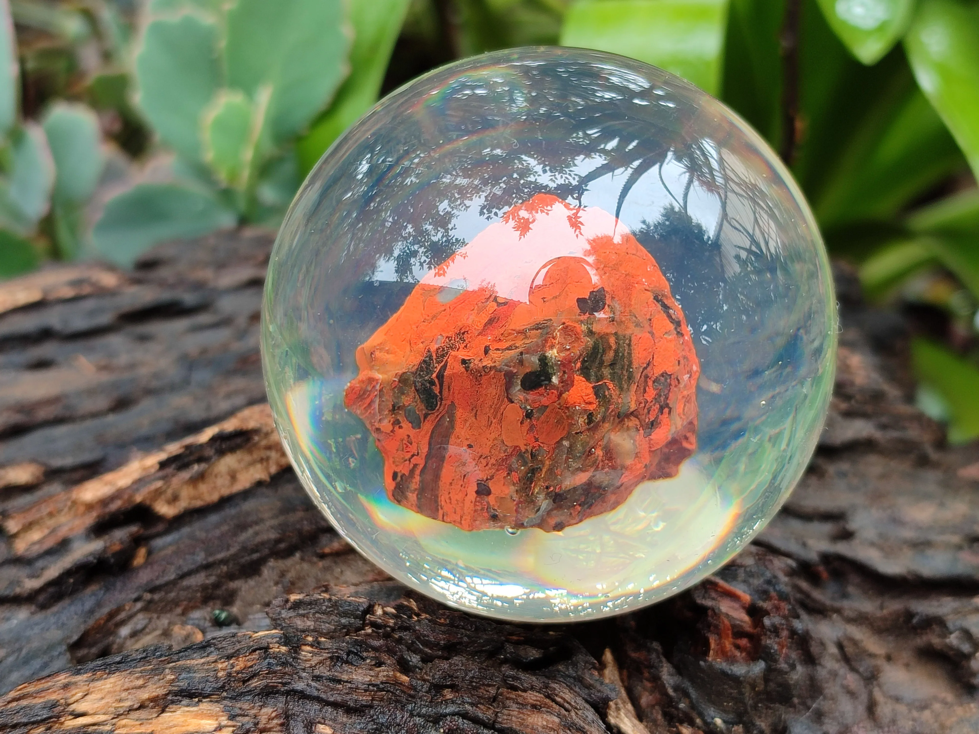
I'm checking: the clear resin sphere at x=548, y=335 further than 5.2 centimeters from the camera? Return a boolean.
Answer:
True
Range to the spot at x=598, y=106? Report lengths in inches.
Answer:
It's 4.9 inches away.
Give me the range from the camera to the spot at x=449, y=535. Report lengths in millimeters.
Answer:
Maybe 124 millimeters.
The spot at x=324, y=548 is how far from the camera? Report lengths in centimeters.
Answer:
Maybe 14.4 centimeters.
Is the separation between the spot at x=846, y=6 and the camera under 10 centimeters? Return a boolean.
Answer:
False
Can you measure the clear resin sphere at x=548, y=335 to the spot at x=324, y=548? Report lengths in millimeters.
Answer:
Roughly 50 millimeters in a straight line.
